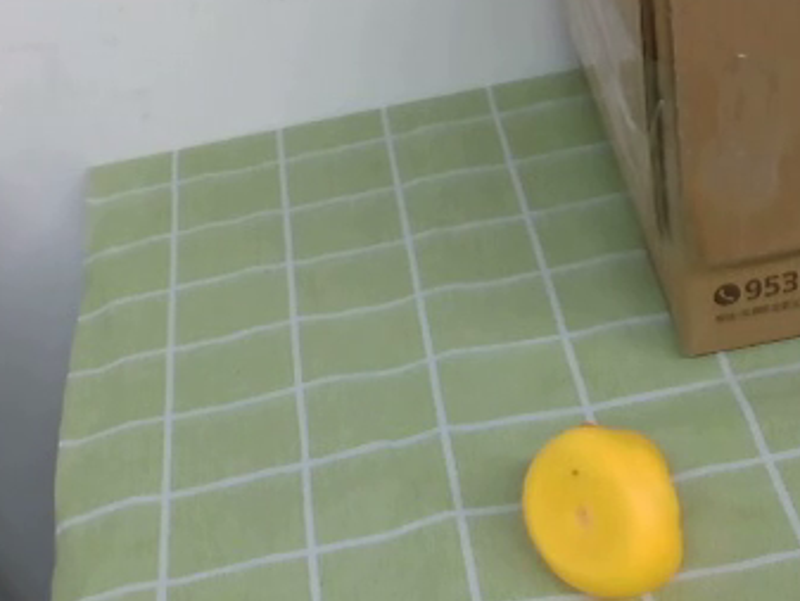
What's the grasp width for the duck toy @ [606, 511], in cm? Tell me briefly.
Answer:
The physical width of the duck toy @ [606, 511] comes out to 4.8 cm.
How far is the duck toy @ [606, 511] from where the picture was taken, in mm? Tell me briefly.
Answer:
The duck toy @ [606, 511] appears at a camera distance of 411 mm.
